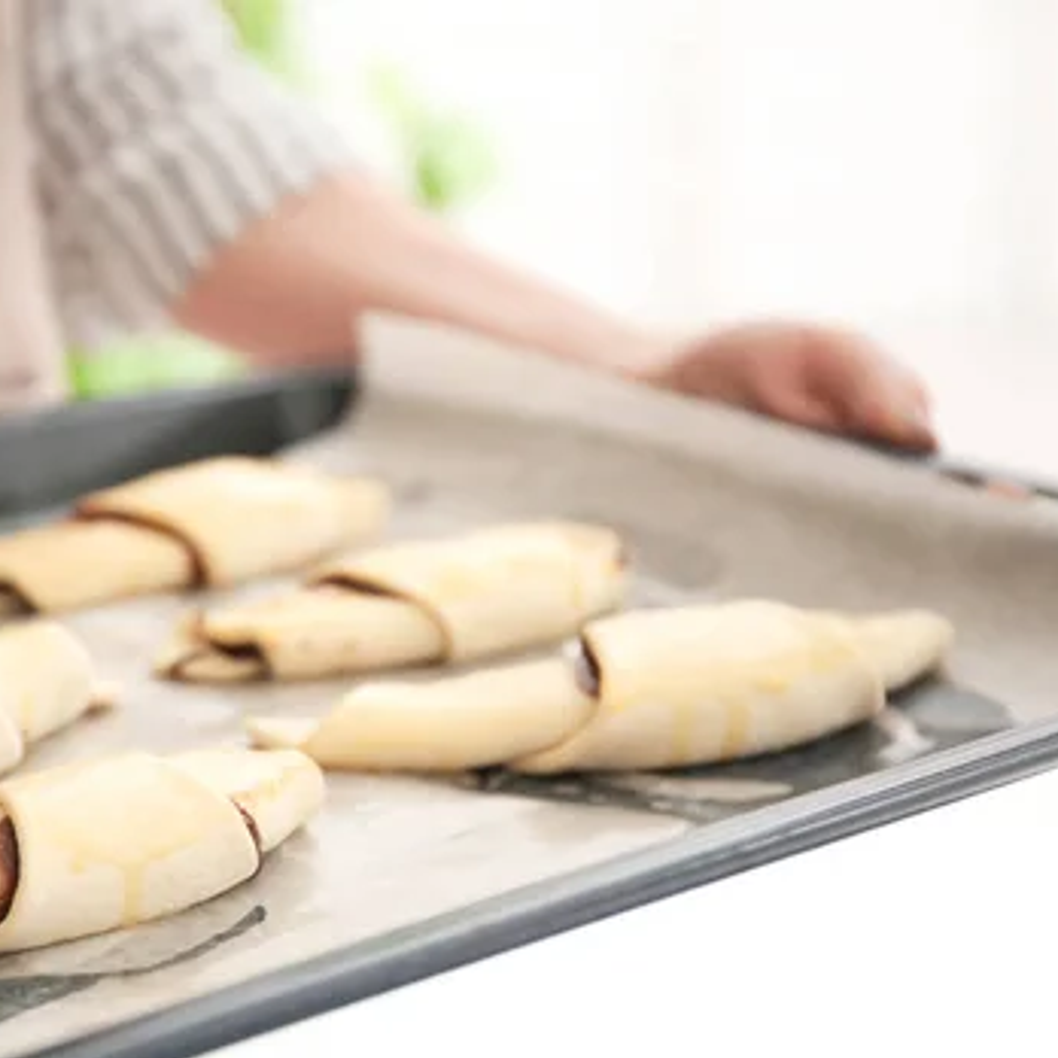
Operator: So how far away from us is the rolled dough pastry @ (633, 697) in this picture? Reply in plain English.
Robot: Looks like 61.1 cm.
